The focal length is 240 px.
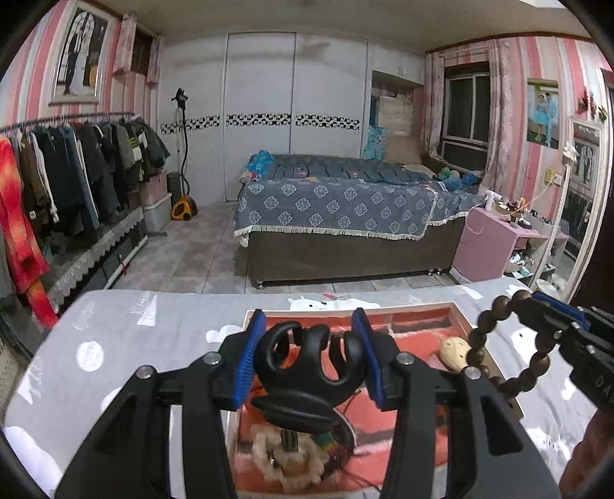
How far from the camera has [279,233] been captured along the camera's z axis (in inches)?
55.17

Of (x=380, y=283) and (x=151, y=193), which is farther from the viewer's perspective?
(x=151, y=193)

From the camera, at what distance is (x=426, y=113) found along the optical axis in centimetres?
270.5

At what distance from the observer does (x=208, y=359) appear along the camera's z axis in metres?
0.07

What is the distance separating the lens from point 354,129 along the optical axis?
9.947 ft

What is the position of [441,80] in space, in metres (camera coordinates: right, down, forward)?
(1.868, -2.390, 2.226)

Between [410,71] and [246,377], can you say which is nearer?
[246,377]

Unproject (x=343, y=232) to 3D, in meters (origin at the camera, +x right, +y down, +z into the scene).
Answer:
(0.224, -0.119, 1.456)

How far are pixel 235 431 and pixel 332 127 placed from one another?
3.43 meters

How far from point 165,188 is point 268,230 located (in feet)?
6.64

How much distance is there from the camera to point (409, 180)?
235.9cm

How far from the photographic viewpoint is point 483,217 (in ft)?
4.54

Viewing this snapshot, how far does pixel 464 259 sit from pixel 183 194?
126.90 inches

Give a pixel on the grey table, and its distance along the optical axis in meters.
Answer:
(161, 337), 0.284 meters

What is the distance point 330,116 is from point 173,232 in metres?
2.54

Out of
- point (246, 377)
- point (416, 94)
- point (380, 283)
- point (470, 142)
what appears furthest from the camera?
point (416, 94)

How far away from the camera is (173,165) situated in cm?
284.7

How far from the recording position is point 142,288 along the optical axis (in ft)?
4.86

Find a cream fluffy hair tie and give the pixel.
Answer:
(284, 461)

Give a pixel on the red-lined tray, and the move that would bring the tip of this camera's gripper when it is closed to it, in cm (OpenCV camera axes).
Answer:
(459,313), offset (24.8, 6.5, 18.8)
